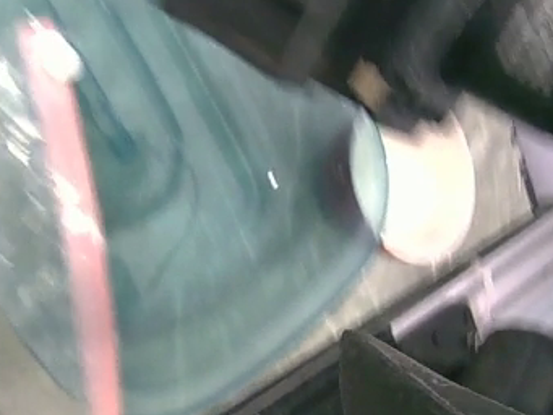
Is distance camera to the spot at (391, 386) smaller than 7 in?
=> Yes.
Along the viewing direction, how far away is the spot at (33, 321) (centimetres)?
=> 34.0 cm.
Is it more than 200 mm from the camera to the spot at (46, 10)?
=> Yes.
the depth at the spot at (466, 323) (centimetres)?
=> 53.6 cm.
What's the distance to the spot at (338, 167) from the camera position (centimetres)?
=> 48.8 cm.
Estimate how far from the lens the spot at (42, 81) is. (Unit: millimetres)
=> 254 mm.
